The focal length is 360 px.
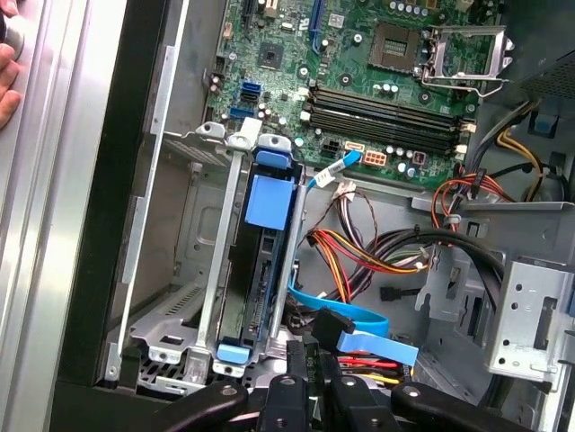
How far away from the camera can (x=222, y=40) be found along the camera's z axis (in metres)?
0.324

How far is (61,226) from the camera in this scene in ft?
1.144

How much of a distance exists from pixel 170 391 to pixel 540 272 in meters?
0.203

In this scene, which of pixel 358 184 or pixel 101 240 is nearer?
pixel 101 240

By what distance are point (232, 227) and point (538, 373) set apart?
0.183 meters

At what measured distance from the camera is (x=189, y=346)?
0.632ft

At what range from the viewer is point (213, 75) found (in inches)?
12.60

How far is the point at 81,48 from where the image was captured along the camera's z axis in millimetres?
343

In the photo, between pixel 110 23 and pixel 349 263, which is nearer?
pixel 349 263

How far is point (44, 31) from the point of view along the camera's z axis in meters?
0.342

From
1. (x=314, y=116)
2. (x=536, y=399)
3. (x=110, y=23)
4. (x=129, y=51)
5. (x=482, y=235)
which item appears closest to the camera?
(x=129, y=51)

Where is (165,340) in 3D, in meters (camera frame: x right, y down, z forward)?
(-0.069, 0.068, 0.204)

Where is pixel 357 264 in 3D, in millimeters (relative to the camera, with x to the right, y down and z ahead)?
(60, 35, 298)

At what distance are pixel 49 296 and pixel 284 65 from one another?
32.1 centimetres

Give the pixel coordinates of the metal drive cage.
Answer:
[204, 271]

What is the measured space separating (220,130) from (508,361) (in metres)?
0.195

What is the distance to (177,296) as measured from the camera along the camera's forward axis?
0.285 metres

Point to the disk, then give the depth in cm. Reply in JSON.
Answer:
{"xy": [261, 271], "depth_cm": 19.5}

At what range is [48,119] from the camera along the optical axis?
34.4 centimetres
